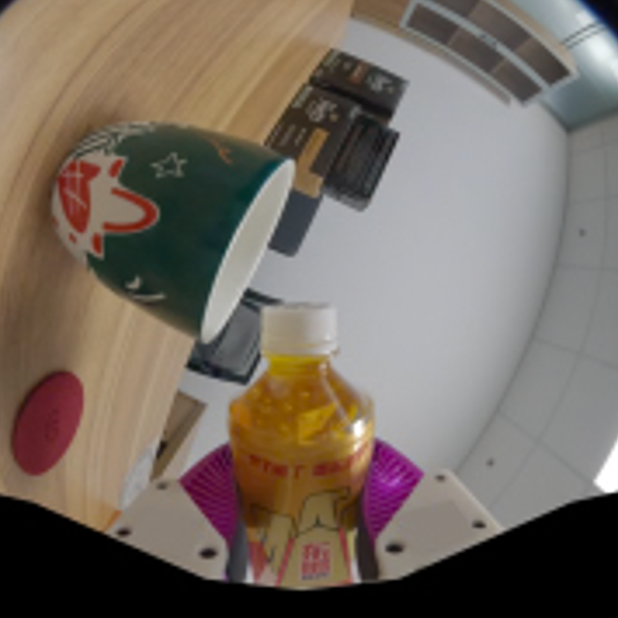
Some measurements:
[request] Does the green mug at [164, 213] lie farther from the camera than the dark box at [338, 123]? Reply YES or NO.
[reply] NO.
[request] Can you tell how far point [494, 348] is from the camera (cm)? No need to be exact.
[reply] About 177 centimetres.
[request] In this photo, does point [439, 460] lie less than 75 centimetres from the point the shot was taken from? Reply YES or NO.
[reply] NO.
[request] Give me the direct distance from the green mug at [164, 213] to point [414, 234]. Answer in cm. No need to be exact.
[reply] About 175 centimetres.
